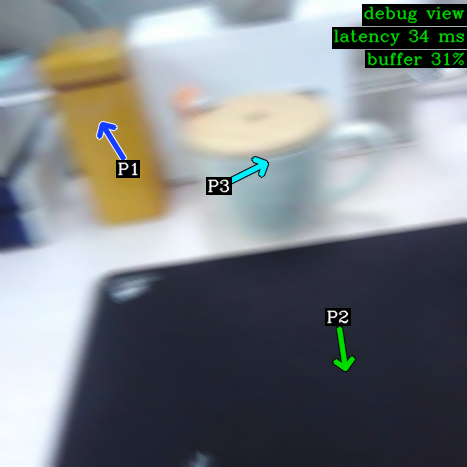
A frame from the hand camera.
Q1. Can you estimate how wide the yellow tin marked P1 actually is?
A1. 0.058 metres

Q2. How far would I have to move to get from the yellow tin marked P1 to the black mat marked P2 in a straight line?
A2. 0.231 metres

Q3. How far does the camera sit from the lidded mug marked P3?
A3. 0.301 metres

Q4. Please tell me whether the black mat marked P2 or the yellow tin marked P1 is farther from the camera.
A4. The yellow tin

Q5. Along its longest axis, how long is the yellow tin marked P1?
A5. 0.142 metres

